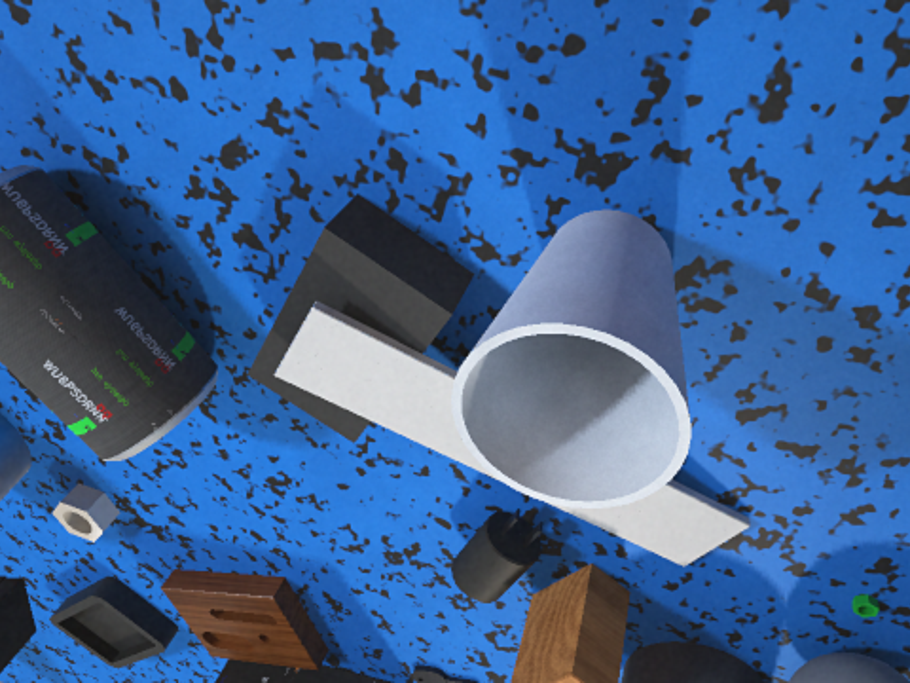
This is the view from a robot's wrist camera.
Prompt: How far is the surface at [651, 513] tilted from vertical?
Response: about 80 degrees

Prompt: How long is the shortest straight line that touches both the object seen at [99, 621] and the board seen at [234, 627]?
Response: about 0.039 meters

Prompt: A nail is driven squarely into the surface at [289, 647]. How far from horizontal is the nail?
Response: about 90 degrees

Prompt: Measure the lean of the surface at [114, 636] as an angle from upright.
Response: about 88 degrees

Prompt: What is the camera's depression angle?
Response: about 50 degrees

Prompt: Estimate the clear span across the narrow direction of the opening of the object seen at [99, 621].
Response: about 0.054 meters

